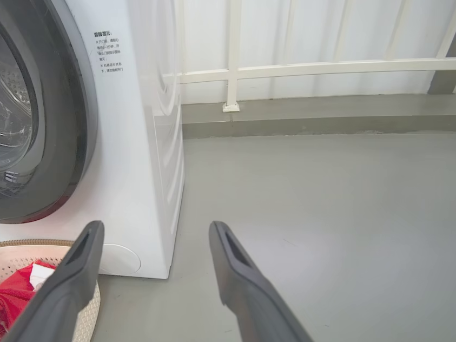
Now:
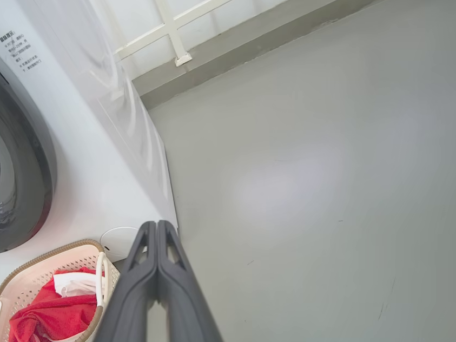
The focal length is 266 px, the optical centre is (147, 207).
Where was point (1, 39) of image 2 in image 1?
[95, 34]
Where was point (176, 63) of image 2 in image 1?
[223, 108]
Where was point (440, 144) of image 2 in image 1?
[441, 289]
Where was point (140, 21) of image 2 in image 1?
[207, 58]
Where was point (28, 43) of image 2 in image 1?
[119, 49]
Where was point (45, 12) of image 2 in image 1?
[143, 26]
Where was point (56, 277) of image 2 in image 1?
[35, 266]
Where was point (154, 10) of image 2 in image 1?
[224, 54]
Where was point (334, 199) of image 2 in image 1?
[328, 301]
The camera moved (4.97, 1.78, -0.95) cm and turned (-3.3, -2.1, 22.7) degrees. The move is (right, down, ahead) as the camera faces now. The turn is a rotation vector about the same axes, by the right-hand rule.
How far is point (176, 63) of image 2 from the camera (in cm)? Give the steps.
Same point in image 1: (223, 108)
Lens distortion: small
Corrected for the turn = (223, 108) rotated by (3.3, 2.1, -22.7) degrees = (187, 65)
Shift in x = 187 - 176 = 11 px
Pixels from centre = 187 - 147 = 40 px
Depth = (focal length * move right - pixels from centre * move ahead) / shift = (266 * 4.97 - 40 * (-0.95)) / 11 = (1322.02 - (-38)) / 11 = 1360.02 / 11 = 123.6 cm
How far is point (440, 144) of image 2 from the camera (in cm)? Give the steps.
Same point in image 1: (441, 289)
Lens distortion: too large to triangulate
Depth by eye ~ 51.5 cm
